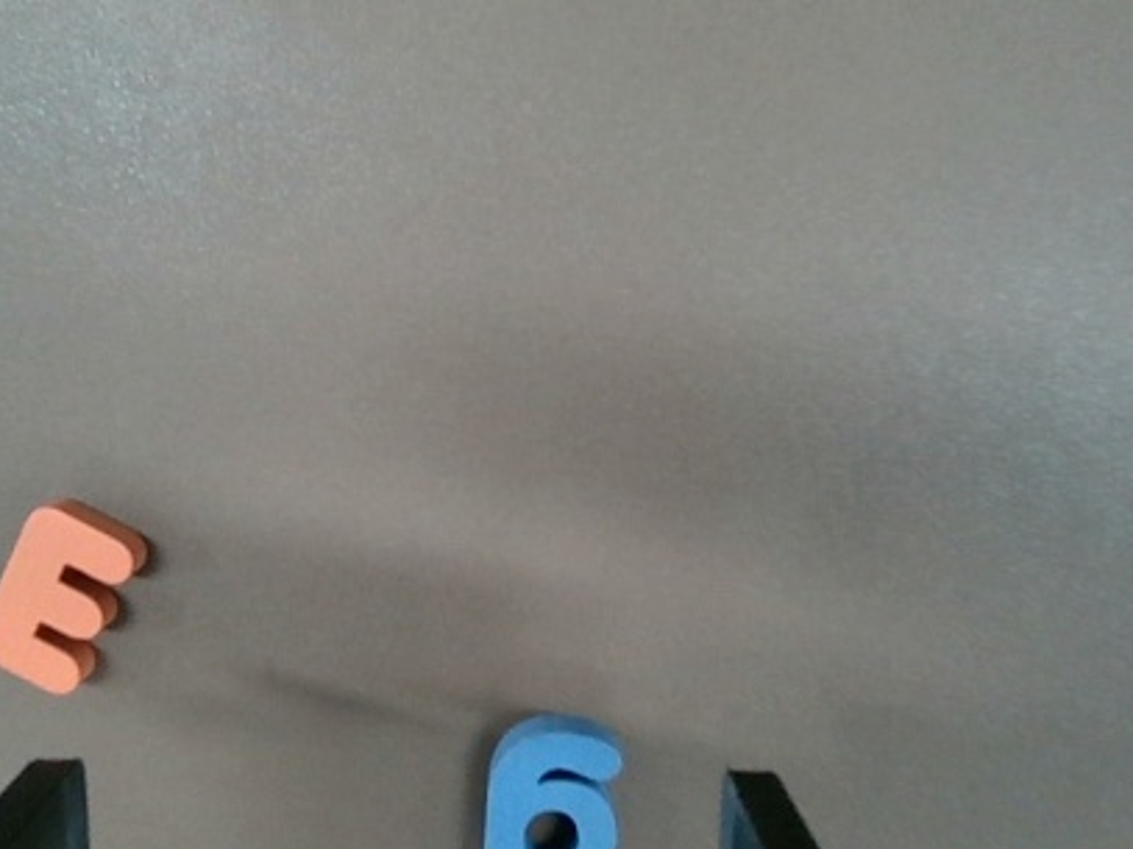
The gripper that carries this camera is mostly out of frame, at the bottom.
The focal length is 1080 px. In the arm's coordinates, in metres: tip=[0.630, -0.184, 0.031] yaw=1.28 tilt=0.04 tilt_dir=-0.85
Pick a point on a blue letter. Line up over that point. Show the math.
Blue letter: pixel (549, 816)
Spot straight below the gripper: (422, 725)
Gap right in the image ≈ 0.023 m
Gap up in the image ≈ -0.018 m
Image right, in the arm's axes = (cos(yaw), sin(yaw)) = (cos(1.28), sin(1.28)) = (0.287, 0.958)
Image up, in the arm's axes = (-sin(yaw), cos(yaw)) = (-0.958, 0.287)
Move = gap right × image right + gap up × image up = 0.023 × (0.287, 0.958) + (-0.018) × (-0.958, 0.287) = (0.024, 0.017) m
New position = tip + move = (0.630, -0.184) + (0.024, 0.017) = (0.654, -0.167) m
Length of the move = √(0.024² + 0.017²) = 0.029 m
Lined up already (within 0.02 m)? 0.029 ≥ 0.02, so no
